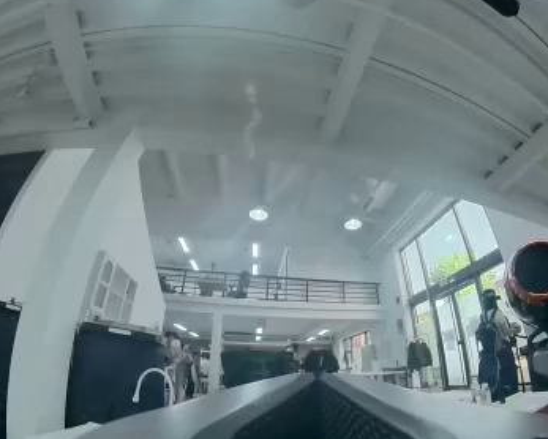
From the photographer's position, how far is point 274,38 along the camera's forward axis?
4.437ft

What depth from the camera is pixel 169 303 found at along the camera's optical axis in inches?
244.96

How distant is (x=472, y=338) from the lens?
11.484 ft

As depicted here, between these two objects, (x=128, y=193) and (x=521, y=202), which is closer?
(x=521, y=202)

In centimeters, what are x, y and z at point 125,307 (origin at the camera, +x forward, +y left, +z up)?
(286.4, 200.7, -108.3)

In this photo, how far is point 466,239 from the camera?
4181mm

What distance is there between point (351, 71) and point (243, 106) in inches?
32.14

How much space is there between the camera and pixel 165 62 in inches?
59.23

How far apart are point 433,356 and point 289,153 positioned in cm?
603.6

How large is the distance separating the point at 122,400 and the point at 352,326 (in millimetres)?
7153

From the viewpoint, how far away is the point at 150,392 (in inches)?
43.98

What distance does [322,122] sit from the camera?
5.864 feet

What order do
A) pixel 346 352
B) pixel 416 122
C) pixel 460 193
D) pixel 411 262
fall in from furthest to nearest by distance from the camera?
pixel 346 352
pixel 411 262
pixel 460 193
pixel 416 122

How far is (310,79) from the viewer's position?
1.563 m

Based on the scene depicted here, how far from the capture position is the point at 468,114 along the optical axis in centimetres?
149.5

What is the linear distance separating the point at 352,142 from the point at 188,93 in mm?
1302

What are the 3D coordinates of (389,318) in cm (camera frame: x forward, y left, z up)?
(620.8, -344.7, -297.9)

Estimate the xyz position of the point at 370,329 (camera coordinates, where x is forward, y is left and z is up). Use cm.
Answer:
(667.1, -303.8, -353.4)

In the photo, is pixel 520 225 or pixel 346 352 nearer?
pixel 520 225

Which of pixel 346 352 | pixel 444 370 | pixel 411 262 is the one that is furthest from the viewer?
pixel 346 352

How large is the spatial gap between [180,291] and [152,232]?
219.1cm

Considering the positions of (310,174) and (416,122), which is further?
(310,174)

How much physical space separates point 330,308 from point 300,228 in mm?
2639
